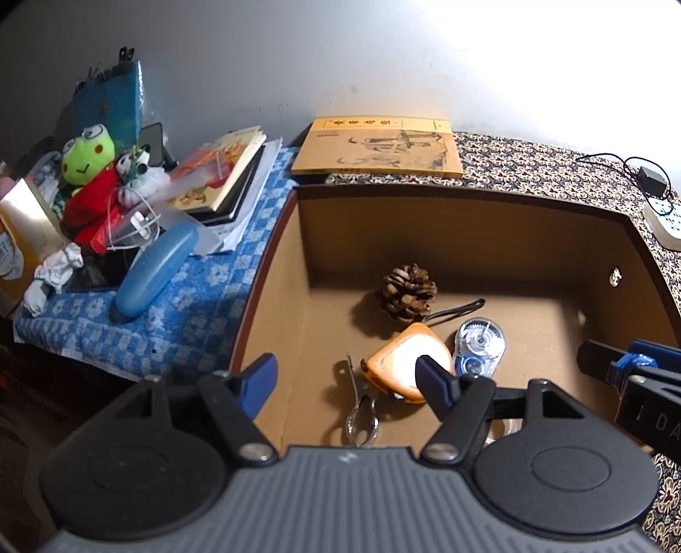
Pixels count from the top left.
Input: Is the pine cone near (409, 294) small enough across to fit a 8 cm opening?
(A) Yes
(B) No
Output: A
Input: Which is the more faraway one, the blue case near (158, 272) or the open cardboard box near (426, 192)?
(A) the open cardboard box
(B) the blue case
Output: B
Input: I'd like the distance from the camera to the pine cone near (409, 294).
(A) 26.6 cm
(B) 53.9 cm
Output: A
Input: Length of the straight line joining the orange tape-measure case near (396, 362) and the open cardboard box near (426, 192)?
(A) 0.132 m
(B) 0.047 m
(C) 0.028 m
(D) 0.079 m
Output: A
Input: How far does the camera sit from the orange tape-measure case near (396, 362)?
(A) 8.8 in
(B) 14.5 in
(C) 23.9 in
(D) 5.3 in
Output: A
